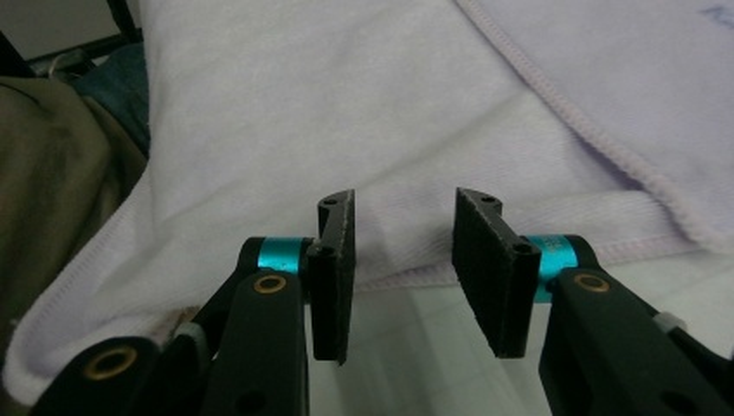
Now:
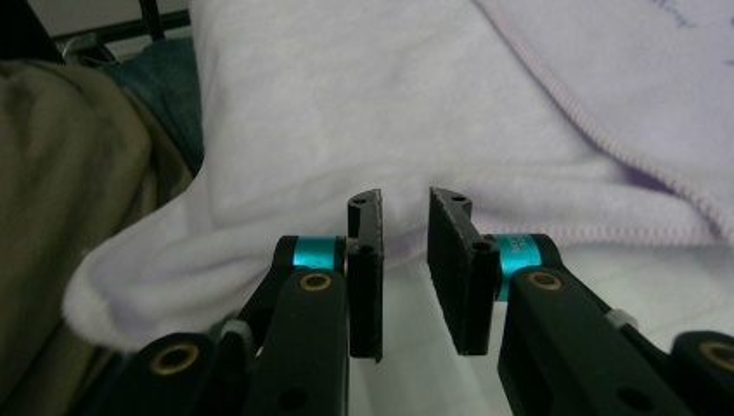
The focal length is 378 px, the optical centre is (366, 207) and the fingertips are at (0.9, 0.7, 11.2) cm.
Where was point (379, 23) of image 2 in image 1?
[328, 2]
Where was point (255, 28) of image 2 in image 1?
[198, 19]
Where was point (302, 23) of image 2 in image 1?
[247, 9]
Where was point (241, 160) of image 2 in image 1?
[180, 156]
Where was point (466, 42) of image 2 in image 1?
[419, 14]
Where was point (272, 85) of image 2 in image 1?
[214, 76]
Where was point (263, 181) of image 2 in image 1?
[202, 176]
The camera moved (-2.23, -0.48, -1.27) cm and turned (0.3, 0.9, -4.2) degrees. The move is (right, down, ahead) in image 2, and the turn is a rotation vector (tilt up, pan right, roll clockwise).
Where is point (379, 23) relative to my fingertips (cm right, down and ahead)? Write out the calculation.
Match in image 1: (328, 2)
Lens distortion: small
Corrected for the turn = (328, 2) rotated by (-0.3, -0.9, 4.2) degrees = (337, 2)
Disparity in x = 337 - 379 = -42 px
Pixels from centre = 337 - 366 = -29 px
Depth = (focal length * move right - pixels from centre * move ahead) / disparity = (378 * (-2.23) - (-29) * (-1.27)) / (-42) = (-842.94 - 36.83) / (-42) = -879.77 / (-42) = 20.9 cm
Right of the camera = (x - centre x) * depth / focal length = (379 - 366) * 20.9 / 378 = 0.7 cm
Down from the camera = (y - centre y) * depth / focal length = (23 - 207) * 20.9 / 378 = -10.2 cm
Offset = (right, down, depth) - fingertips = (0.7, -10.2, 20.9) - (0.9, 0.7, 11.2) = (-0.2, -10.9, 9.7) cm
Between the fingers? no
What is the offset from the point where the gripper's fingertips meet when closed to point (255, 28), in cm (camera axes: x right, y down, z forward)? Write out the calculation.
Match in image 1: (198, 19)
Lens distortion: small
Corrected for the turn = (198, 19) rotated by (-0.3, -0.9, 4.2) degrees = (206, 8)
Disparity in x = 206 - 255 = -49 px
Pixels from centre = 206 - 366 = -160 px
Depth = (focal length * move right - pixels from centre * move ahead) / disparity = (378 * (-2.23) - (-160) * (-1.27)) / (-49) = (-842.94 - 203.2) / (-49) = -1046.14 / (-49) = 21.3 cm
Right of the camera = (x - centre x) * depth / focal length = (255 - 366) * 21.3 / 378 = -6.3 cm
Down from the camera = (y - centre y) * depth / focal length = (28 - 207) * 21.3 / 378 = -10.1 cm
Offset = (right, down, depth) - fingertips = (-6.3, -10.1, 21.3) - (0.9, 0.7, 11.2) = (-7.2, -10.8, 10.1) cm
Between the fingers? no
